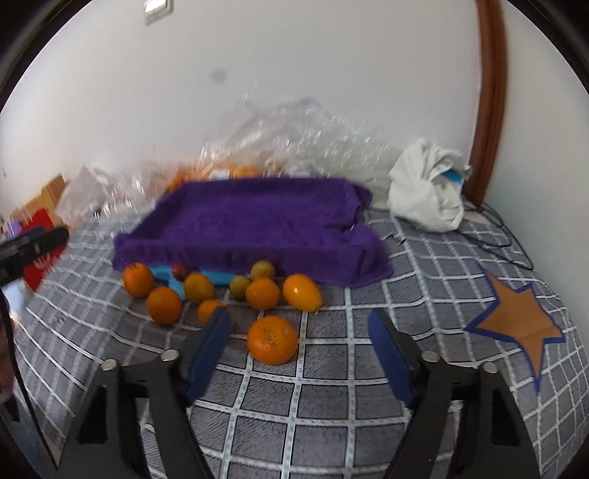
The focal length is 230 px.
Say which is nearer to the lens: the surface at (414, 198) or the surface at (151, 349). Reply in plain English.
It's the surface at (151, 349).
How much farther off is the surface at (233, 107) than the surface at (233, 427)? Reply in plain English.
By about 0.314 m.
I'd like the distance from the camera to the surface at (103, 235). Reply in plain English.
Close to 0.341 m.
Is it the surface at (348, 267) or the surface at (276, 219) that's closer to the camera? Reply in plain English.
The nearer one is the surface at (348, 267).
In the actual world, the surface at (103, 235) is how far from the surface at (414, 198)? Reply in plain English.
It's about 0.579 m.
